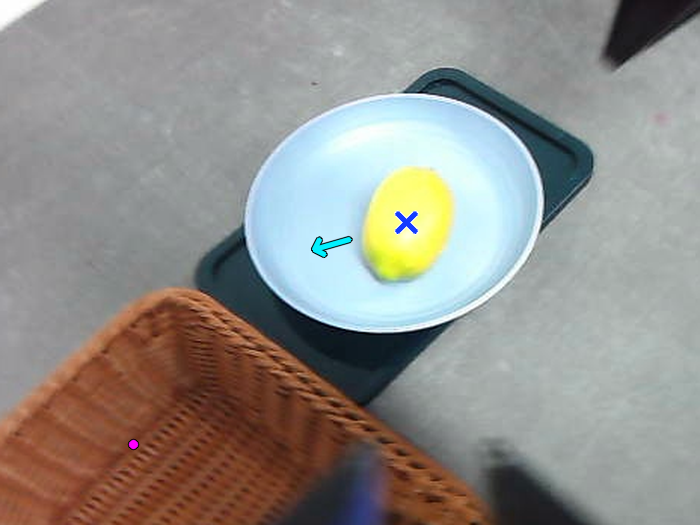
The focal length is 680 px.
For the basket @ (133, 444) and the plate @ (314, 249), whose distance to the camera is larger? I think the plate.
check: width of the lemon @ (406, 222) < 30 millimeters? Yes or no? no
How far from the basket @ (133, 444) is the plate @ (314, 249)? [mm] About 171 millimeters, straight-line.
